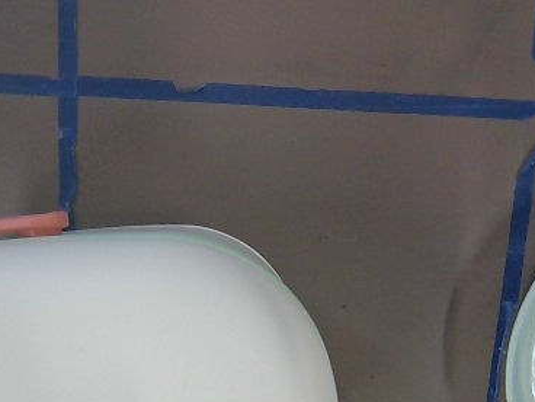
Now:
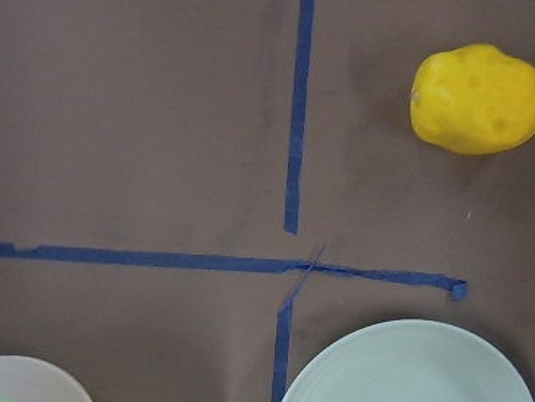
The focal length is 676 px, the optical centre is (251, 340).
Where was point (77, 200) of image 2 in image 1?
[258, 19]
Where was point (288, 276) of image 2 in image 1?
[534, 123]
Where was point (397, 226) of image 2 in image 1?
out of view
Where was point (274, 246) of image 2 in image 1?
[517, 82]
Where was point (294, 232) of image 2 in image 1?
out of view
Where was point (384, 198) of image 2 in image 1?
out of view
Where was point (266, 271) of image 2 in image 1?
[505, 117]
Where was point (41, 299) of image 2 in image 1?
[209, 156]
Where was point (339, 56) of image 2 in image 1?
out of view
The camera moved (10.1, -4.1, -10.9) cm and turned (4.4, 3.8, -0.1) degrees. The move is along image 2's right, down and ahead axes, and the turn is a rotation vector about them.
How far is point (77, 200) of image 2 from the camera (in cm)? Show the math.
In image 1: (258, 19)
Lens distortion: small
Without the rotation = (258, 19) rotated by (-4.4, -3.8, 0.1) degrees = (214, 80)
Disparity in x = 214 - 77 = 137 px
Pixels from centre = 214 - 251 = -37 px
Depth = (focal length * move right - pixels from centre * move ahead) / disparity = (676 * 10.1 - (-37) * (-10.9)) / 137 = (6827.6 - 403.3) / 137 = 6424.3 / 137 = 46.9 cm
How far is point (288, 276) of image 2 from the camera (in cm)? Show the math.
In image 1: (534, 123)
Lens distortion: small
Without the rotation = (534, 123) rotated by (-4.4, -3.8, 0.1) degrees = (478, 184)
Disparity in x = 478 - 288 = 190 px
Pixels from centre = 478 - 251 = 227 px
Depth = (focal length * move right - pixels from centre * move ahead) / disparity = (676 * 10.1 - 227 * (-10.9)) / 190 = (6827.6 - (-2474.3)) / 190 = 9301.9 / 190 = 49.0 cm
